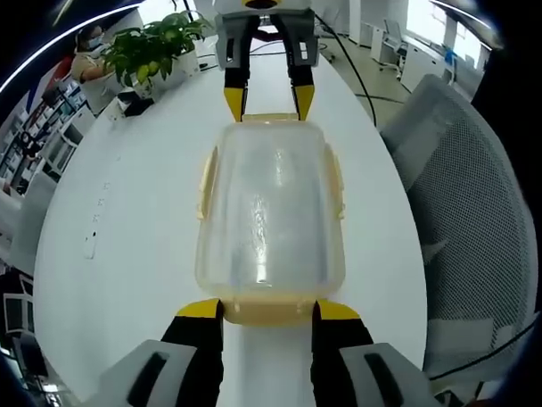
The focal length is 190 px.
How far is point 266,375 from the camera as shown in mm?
149

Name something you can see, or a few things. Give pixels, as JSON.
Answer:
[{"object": "long white table", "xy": [94, 216]}, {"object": "potted green plant", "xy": [151, 46]}, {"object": "grey mesh office chair", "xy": [468, 207]}]

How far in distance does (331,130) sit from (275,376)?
38.3cm

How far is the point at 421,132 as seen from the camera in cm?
23.1

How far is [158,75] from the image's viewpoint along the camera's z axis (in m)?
0.438

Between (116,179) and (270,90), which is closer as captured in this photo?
(116,179)

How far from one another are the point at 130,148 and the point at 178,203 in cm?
28.2

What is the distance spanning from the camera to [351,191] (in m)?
0.252

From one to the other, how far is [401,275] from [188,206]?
315mm

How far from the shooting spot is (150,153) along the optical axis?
1.131 ft

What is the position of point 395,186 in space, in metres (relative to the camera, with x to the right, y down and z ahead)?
(0.195, -0.030, 0.250)

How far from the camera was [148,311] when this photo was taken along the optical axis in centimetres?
19.3

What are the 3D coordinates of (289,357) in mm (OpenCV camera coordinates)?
(21, 171, 159)

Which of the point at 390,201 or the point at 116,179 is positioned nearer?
the point at 390,201

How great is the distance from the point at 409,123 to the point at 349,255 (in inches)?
10.10

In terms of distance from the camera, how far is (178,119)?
1.295 feet

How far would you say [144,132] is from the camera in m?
0.398
